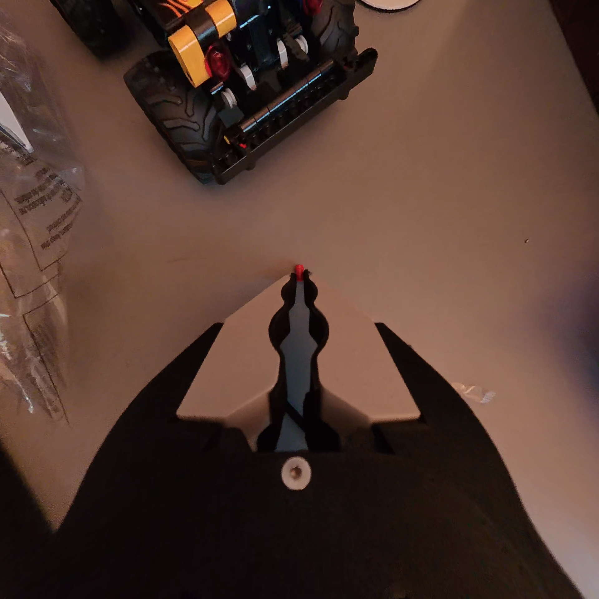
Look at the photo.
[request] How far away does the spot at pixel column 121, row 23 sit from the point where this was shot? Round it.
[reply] Roughly 0.16 m.
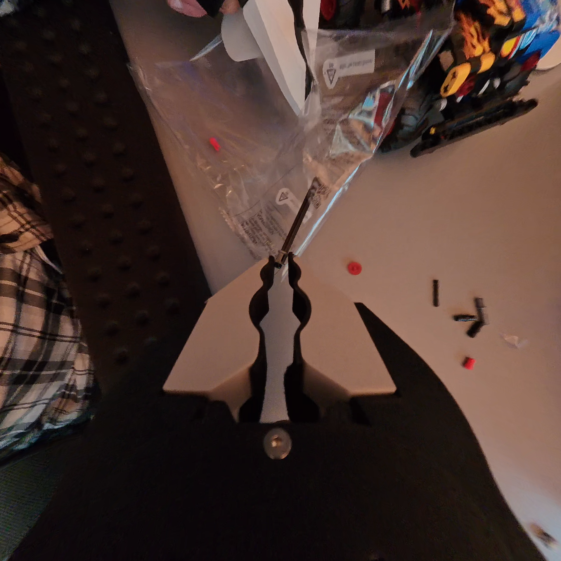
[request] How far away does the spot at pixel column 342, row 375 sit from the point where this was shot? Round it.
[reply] Roughly 0.07 m.
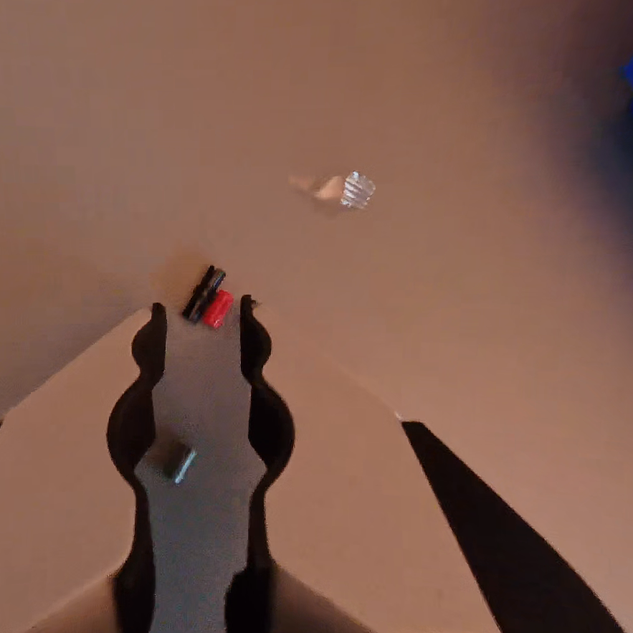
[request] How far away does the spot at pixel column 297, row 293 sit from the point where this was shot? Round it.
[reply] Roughly 0.16 m.
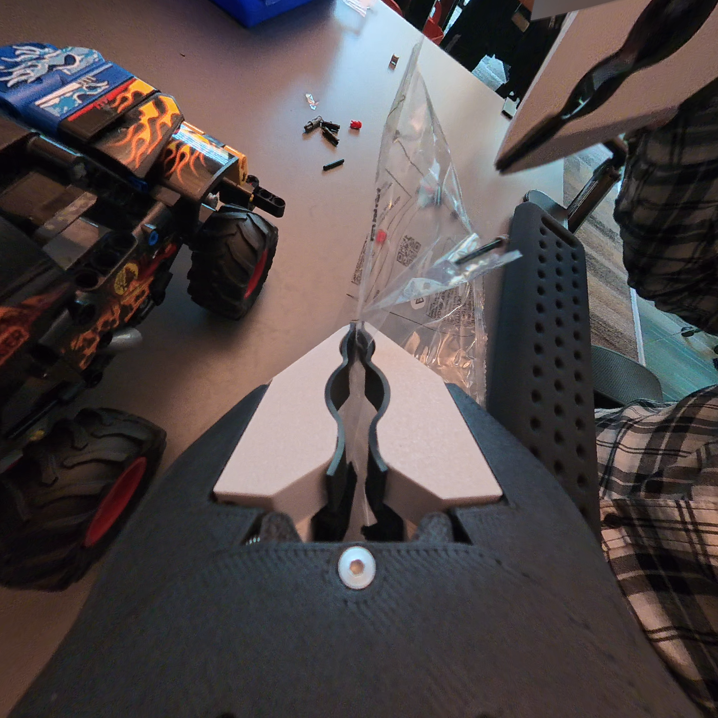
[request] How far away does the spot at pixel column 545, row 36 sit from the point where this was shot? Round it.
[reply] Roughly 1.12 m.
